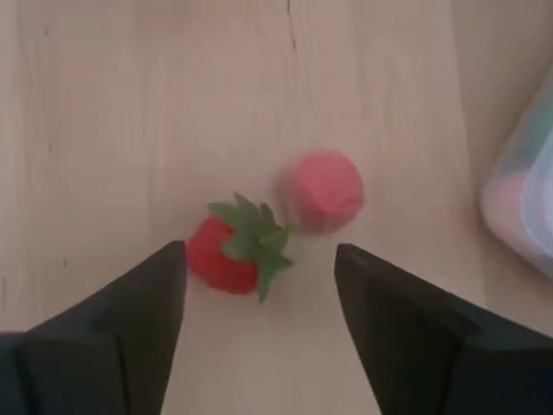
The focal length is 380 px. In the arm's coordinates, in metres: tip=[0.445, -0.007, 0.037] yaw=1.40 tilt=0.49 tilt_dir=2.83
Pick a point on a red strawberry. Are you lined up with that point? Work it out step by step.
Red strawberry: at (229, 254)
Where the gripper would land: (250, 267)
Offset right in the picture ≈ -0.008 m
Offset up in the picture ≈ 0.005 m
Picture right, in the arm's axes = (cos(yaw), sin(yaw)) = (cos(1.40), sin(1.40)) = (0.170, 0.985)
Picture up, in the arm's axes = (-sin(yaw), cos(yaw)) = (-0.985, 0.170)
Move = offset right × picture right + offset up × picture up = -0.008 × (0.170, 0.985) + 0.005 × (-0.985, 0.170) = (-0.006, -0.007) m
Target = tip + move = (0.445, -0.007) + (-0.006, -0.007) = (0.439, -0.014) m
Length of the move = √((-0.006)² + (-0.007)²) = 0.009 m
Lined up (within 0.02 m)? 0.009 < 0.02, so yes
